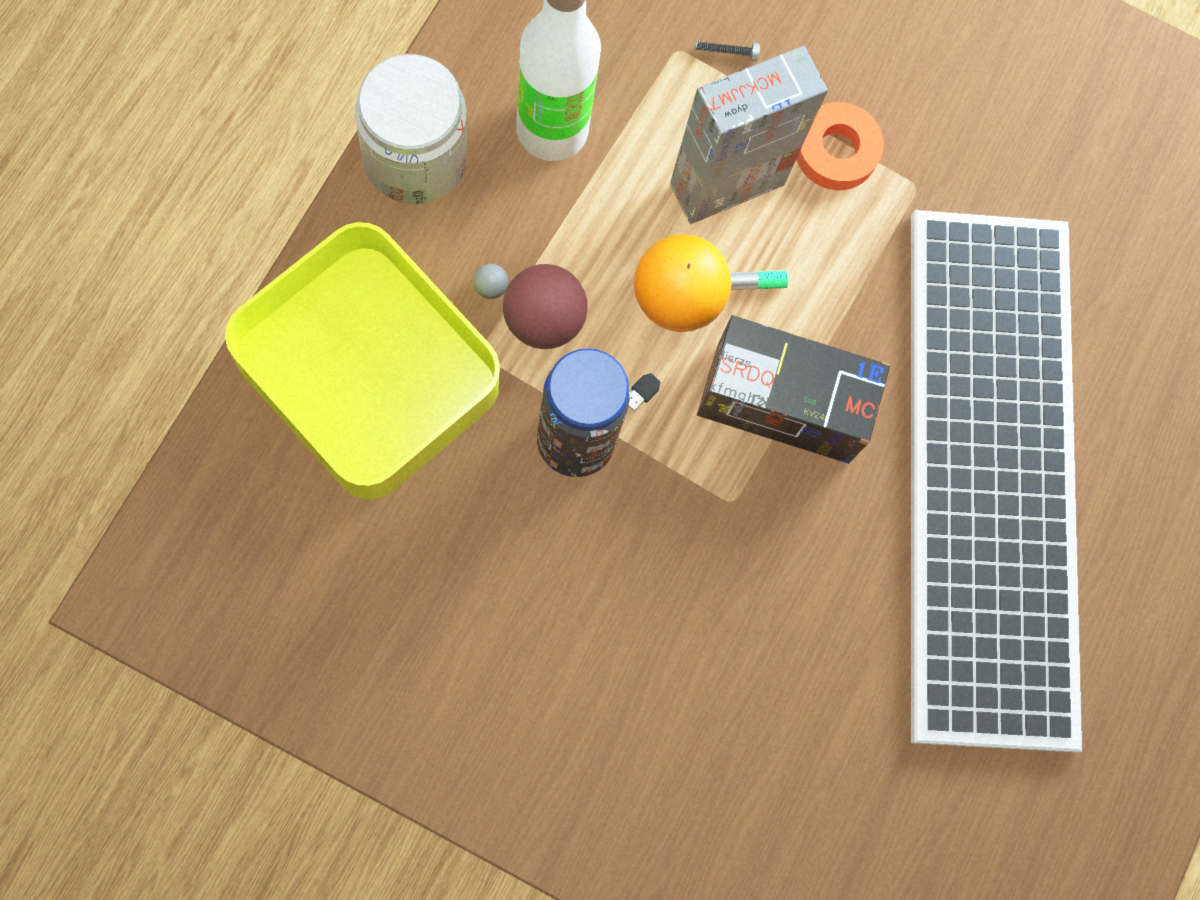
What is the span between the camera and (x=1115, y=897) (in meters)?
1.186

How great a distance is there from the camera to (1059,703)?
1202 millimetres

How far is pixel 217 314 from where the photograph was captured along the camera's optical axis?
6.832 feet

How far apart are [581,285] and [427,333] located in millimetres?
131

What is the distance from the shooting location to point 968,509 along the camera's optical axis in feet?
4.049

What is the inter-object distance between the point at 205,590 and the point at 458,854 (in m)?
0.852

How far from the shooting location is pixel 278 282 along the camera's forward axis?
3.952ft

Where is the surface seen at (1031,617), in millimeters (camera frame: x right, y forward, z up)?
(334, 1217, -130)

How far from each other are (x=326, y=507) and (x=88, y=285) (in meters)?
1.017

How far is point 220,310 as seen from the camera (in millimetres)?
2084

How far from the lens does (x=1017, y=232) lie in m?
1.296

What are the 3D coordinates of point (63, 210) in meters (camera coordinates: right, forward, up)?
(-0.718, 2.102, 0.321)

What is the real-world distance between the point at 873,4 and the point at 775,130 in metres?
0.258

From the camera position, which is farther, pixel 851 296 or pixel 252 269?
pixel 252 269

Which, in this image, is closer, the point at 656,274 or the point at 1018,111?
the point at 656,274

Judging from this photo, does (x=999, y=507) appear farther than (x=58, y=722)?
No

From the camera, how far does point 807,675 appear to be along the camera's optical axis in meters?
1.210
